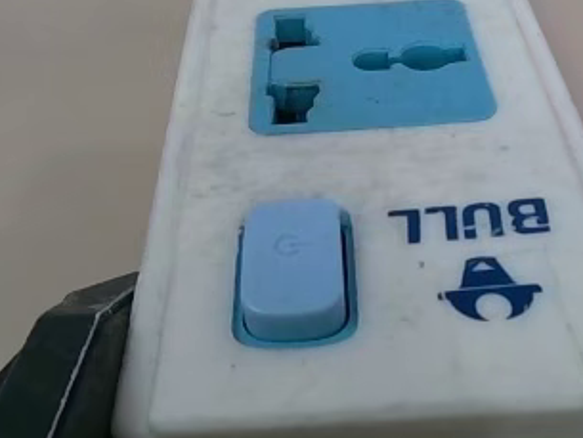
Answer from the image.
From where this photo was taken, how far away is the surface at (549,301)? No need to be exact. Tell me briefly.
That's 7 cm.

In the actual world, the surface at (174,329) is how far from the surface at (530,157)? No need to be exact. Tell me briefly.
Somewhere around 5 cm.

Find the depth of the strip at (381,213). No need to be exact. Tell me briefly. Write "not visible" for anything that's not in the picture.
The depth is 9 cm.

